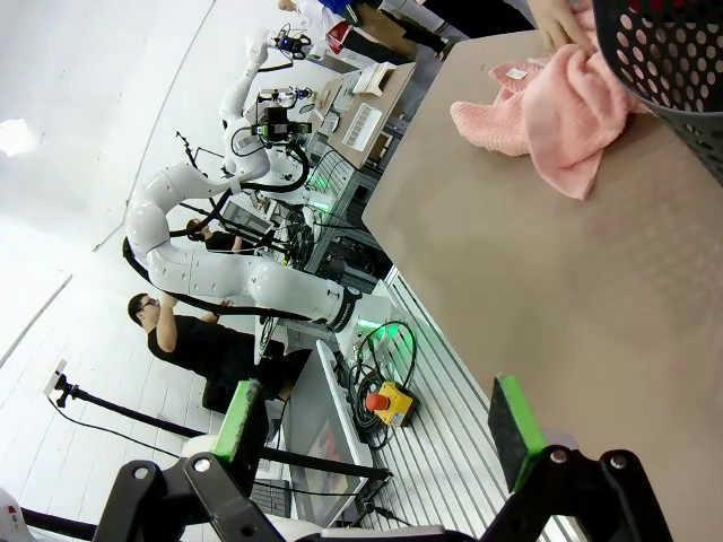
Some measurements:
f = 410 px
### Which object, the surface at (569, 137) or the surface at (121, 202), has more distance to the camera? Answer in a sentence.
Of the surface at (569, 137) and the surface at (121, 202), the one with the larger depth is the surface at (121, 202).

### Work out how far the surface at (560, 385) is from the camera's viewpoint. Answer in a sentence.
The camera is separated from the surface at (560, 385) by 42 cm.

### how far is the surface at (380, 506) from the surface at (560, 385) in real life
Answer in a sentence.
The distance from the surface at (560, 385) to the surface at (380, 506) is 61 cm.

